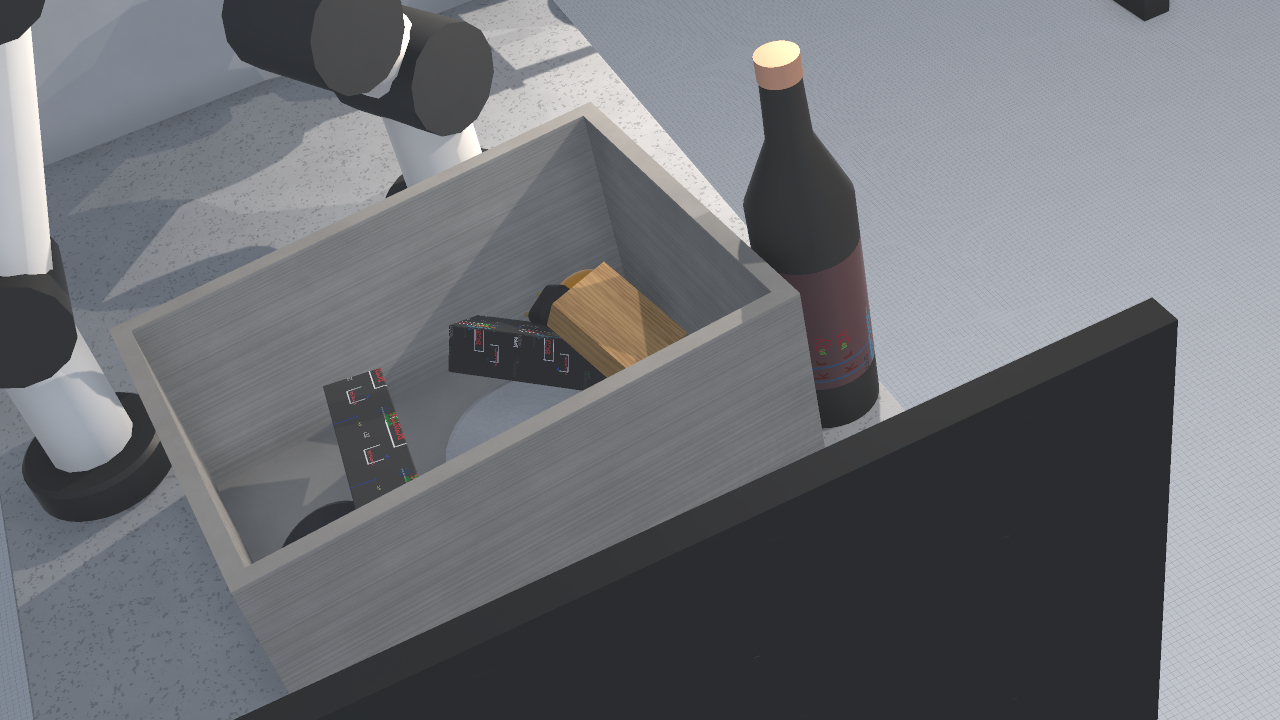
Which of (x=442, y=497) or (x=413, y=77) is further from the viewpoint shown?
(x=413, y=77)

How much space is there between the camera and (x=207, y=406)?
3.947ft

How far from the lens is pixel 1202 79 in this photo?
283.7 centimetres

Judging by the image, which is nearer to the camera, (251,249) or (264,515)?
(264,515)

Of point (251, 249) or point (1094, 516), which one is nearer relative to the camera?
point (1094, 516)

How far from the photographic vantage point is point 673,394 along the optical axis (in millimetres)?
1022

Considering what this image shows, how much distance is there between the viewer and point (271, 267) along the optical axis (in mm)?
1164

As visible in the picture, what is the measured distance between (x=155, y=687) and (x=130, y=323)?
25.9 cm

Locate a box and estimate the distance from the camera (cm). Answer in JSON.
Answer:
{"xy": [369, 436], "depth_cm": 109.2}

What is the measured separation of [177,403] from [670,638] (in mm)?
575

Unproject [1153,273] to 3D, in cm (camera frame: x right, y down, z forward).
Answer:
(80.9, -13.6, 249.9)

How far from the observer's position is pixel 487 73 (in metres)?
1.34

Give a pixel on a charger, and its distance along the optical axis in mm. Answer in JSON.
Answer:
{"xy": [545, 303], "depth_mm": 1194}

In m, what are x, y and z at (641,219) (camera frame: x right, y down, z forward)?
(0.001, -0.108, 1.217)

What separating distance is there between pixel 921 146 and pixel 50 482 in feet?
6.36

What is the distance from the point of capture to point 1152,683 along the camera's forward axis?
0.96 m

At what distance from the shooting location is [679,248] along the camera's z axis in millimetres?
1166

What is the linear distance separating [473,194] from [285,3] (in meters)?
0.20

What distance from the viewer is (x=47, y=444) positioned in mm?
1227
